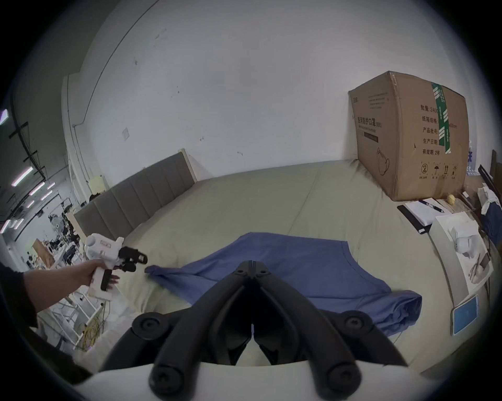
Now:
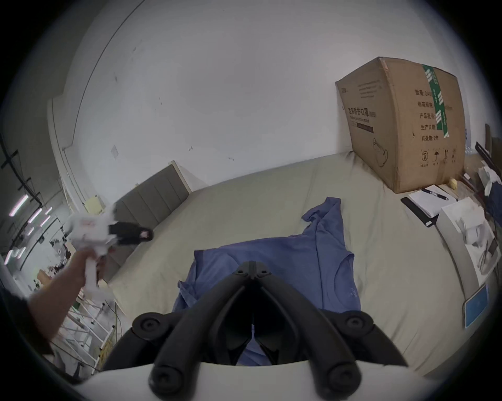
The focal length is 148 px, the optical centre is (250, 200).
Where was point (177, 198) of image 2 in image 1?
[182, 185]
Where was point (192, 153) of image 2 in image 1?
[202, 143]
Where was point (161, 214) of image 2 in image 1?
[165, 198]
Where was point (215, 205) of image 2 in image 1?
[219, 195]
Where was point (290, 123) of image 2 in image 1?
[301, 126]
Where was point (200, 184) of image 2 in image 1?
[206, 174]
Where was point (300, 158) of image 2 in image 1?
[306, 160]
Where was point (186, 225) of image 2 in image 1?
[189, 211]
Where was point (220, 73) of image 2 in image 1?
[238, 70]
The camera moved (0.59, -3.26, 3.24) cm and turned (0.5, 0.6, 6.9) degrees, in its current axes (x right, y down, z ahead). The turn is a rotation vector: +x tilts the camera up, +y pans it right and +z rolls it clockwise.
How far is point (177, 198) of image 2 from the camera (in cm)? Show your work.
Match in image 1: (182, 185)
Lens distortion: too large to triangulate
Depth ≈ 128.1 cm
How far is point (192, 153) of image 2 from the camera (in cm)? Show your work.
Match in image 1: (202, 143)
Lens distortion: too large to triangulate
Depth ≈ 124.1 cm
